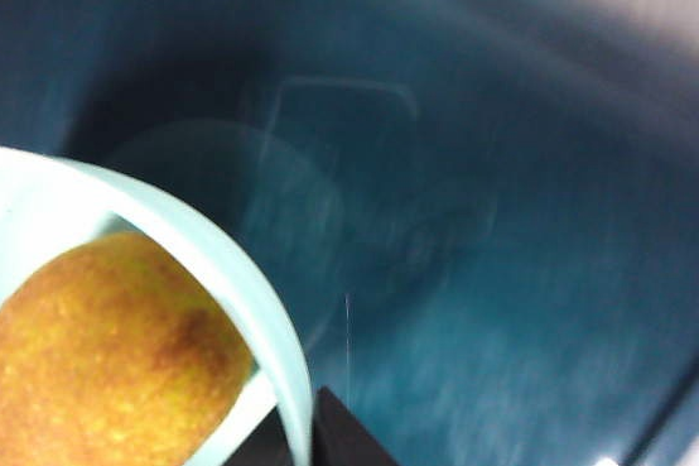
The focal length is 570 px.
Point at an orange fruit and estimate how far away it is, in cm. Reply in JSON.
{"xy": [111, 364], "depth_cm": 10.8}
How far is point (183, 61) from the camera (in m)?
0.165
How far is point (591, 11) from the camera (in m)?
0.153
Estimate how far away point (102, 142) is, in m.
0.173
